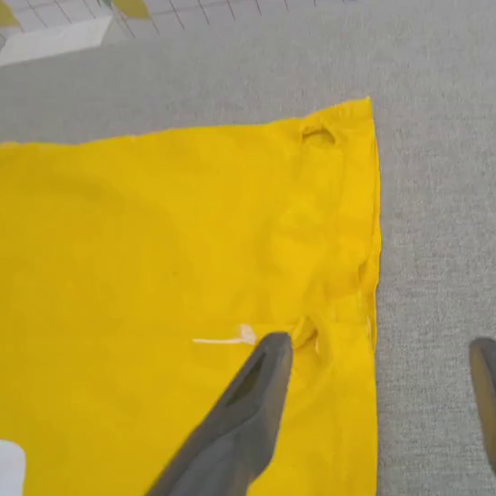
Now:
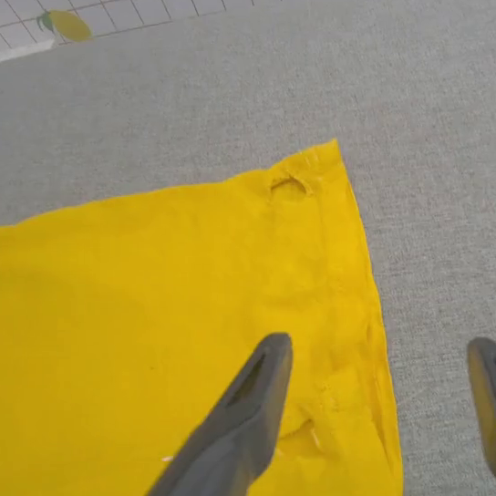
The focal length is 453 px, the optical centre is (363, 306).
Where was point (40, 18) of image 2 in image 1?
out of view
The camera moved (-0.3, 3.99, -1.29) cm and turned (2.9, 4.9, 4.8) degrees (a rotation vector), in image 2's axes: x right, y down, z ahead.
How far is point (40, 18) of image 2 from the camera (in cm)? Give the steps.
In image 1: out of view, so can't triangulate
Depth by eye: about 74.4 cm
